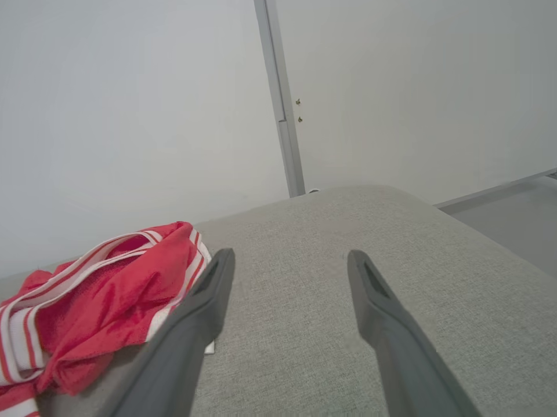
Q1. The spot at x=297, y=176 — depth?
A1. 66.1 cm.

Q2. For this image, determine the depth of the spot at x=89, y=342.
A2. 19.2 cm.

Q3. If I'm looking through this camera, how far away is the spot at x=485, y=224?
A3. 85.7 cm.

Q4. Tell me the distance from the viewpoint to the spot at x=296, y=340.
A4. 21.9 cm.

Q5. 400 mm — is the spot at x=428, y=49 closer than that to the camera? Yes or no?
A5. No.

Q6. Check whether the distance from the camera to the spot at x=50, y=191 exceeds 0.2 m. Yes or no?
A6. Yes.

